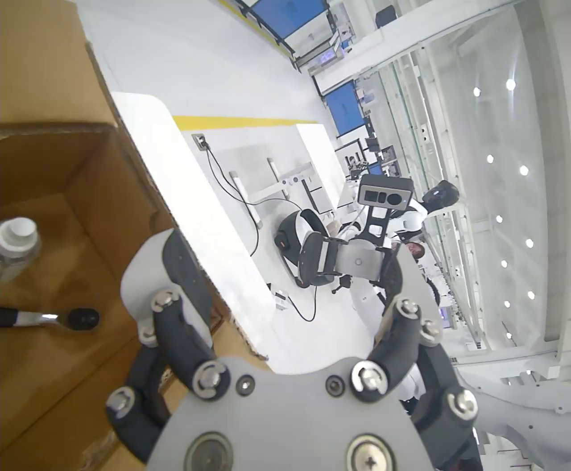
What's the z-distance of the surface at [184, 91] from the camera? ~1.47m
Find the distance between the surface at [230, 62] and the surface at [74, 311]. ~2.76m
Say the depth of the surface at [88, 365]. ~0.24m
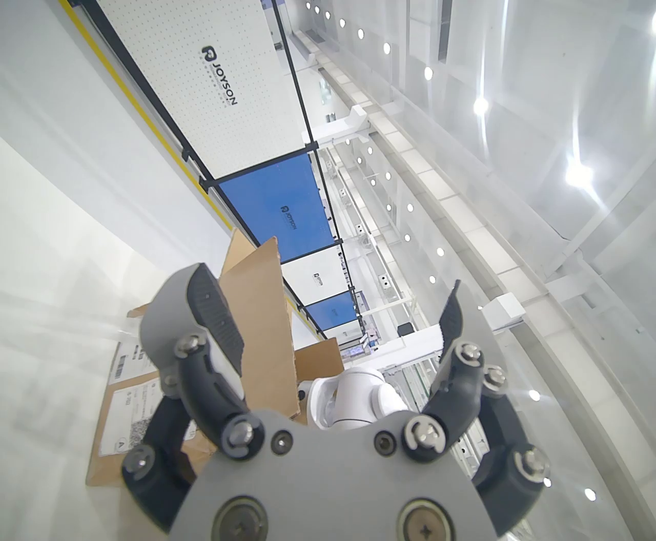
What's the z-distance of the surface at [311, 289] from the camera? ~4.35m
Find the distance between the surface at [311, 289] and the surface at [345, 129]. ~7.99m
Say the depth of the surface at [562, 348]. ~6.29m
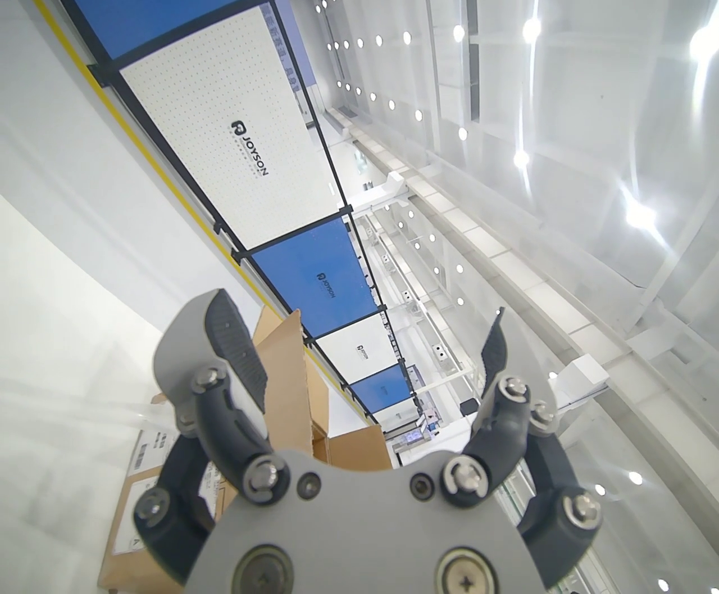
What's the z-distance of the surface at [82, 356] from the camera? ~0.32m
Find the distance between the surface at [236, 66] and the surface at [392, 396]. ~5.14m
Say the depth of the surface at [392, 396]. ~5.23m
